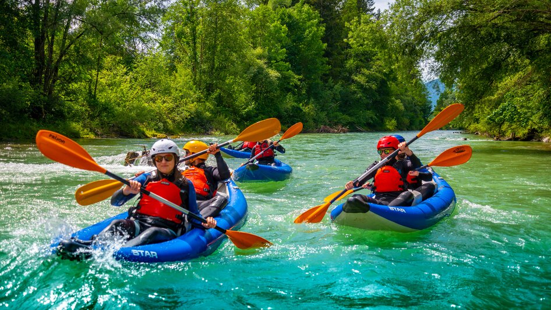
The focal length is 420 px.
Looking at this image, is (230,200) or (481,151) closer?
(230,200)

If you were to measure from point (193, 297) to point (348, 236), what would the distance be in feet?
7.04

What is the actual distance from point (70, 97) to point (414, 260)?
17.8 m

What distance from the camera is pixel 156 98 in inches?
891

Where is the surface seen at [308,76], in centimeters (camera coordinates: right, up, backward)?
(302, 706, -3772)

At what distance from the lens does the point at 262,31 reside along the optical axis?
33938 mm

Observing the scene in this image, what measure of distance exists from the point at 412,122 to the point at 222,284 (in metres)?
52.3

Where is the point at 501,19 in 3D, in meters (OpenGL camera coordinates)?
(6.59, 3.96, -12.22)

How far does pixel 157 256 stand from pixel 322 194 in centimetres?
447

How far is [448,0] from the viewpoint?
492 inches

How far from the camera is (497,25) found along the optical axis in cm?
1202

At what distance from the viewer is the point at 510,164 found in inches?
445

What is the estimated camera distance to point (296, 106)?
33.5 metres

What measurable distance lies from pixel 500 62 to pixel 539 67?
1.17 metres

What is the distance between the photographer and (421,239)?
457 cm

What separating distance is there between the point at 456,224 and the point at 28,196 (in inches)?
242

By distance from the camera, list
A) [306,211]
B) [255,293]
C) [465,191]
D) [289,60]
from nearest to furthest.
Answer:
[255,293] → [306,211] → [465,191] → [289,60]

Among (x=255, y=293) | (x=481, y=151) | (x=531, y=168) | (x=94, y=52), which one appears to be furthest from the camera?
(x=94, y=52)

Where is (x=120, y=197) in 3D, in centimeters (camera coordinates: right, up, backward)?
(-137, -37, -370)

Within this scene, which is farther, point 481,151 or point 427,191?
point 481,151

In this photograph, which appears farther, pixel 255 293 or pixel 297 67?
pixel 297 67

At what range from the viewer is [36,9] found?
15.0 metres

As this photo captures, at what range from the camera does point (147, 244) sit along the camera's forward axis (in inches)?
137
